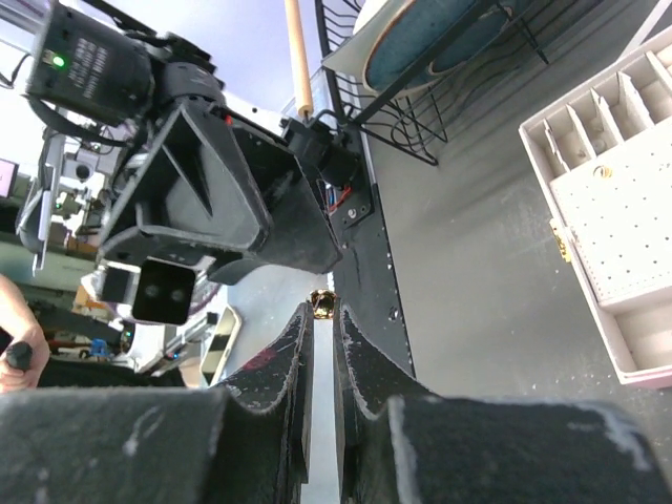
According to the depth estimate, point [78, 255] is 4200 mm from the camera.
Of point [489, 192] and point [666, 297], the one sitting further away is point [489, 192].
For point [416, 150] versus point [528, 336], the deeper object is point [416, 150].
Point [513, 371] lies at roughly 403 mm from the camera.
